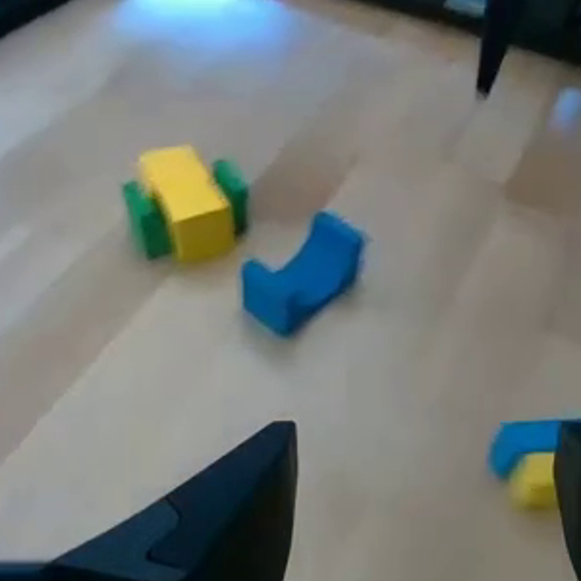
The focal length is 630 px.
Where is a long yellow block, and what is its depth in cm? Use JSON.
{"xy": [172, 172], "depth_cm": 33.3}
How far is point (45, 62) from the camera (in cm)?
44.3
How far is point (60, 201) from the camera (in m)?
0.354
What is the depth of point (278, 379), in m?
0.294
